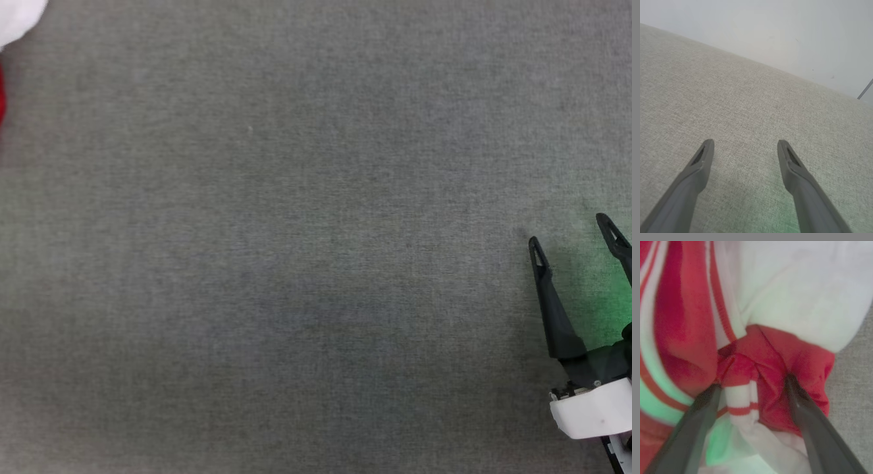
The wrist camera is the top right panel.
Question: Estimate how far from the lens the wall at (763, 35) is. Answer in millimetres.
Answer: 497 millimetres.

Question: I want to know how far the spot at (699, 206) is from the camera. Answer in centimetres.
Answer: 9.5 centimetres.

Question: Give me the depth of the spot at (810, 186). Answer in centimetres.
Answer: 7.1 centimetres.

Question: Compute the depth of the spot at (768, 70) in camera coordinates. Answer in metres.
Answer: 0.287 metres.

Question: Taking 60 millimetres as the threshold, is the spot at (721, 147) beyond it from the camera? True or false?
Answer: True.

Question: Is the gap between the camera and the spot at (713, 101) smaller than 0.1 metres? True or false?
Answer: False.

